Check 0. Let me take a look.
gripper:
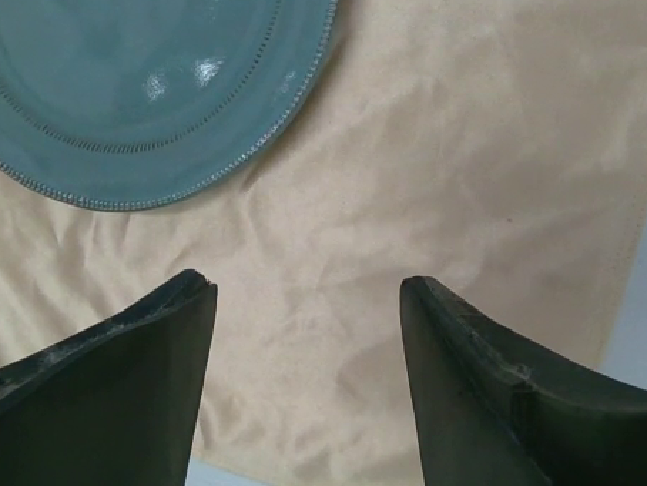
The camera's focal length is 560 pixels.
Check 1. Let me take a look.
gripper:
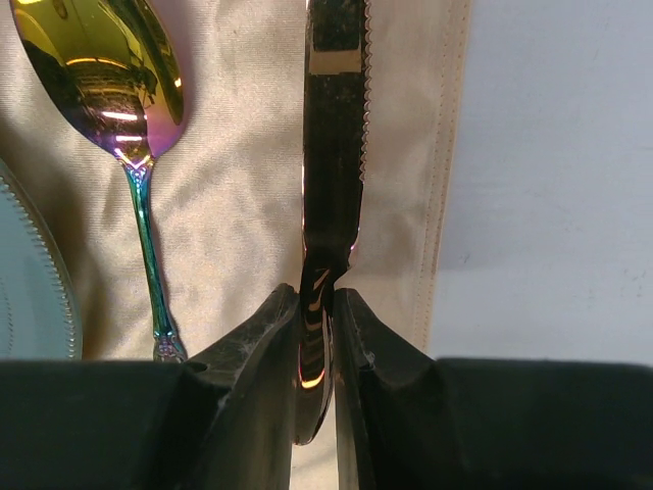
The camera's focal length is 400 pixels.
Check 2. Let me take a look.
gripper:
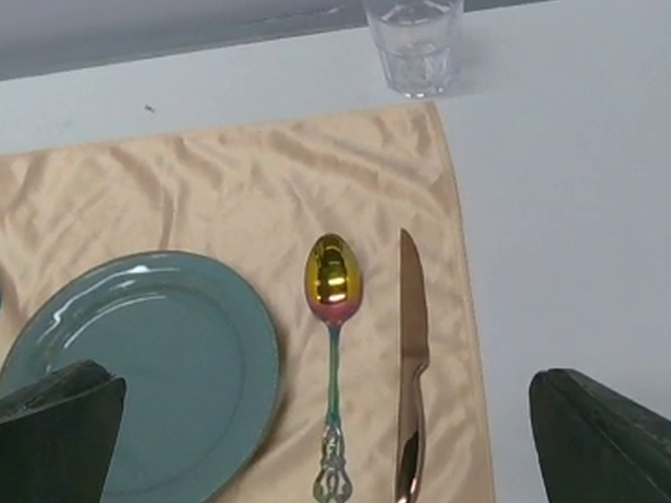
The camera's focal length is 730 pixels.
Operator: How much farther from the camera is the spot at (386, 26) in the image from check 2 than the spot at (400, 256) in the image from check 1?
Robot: 439 mm.
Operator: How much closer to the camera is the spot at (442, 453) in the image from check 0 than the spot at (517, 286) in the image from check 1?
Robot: 64 mm.
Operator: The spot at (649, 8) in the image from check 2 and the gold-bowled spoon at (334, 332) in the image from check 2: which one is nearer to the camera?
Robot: The gold-bowled spoon at (334, 332) in the image from check 2.
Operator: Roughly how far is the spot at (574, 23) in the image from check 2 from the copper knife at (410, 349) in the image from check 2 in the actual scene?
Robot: 359 mm.
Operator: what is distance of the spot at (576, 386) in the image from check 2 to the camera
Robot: 124 mm.
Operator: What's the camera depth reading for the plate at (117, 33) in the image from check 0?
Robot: 257 mm.
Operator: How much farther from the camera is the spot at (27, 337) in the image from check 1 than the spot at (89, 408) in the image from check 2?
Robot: 30 mm.
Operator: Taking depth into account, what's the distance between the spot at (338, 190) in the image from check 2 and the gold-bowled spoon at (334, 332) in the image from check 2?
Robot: 132 mm.
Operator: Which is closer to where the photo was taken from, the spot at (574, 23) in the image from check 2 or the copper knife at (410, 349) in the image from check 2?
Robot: The copper knife at (410, 349) in the image from check 2.
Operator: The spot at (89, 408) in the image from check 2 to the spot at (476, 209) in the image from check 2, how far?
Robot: 476 mm.
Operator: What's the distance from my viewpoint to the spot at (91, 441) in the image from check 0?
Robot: 72 mm.
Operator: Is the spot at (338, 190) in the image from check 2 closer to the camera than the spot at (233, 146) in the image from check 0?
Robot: No.
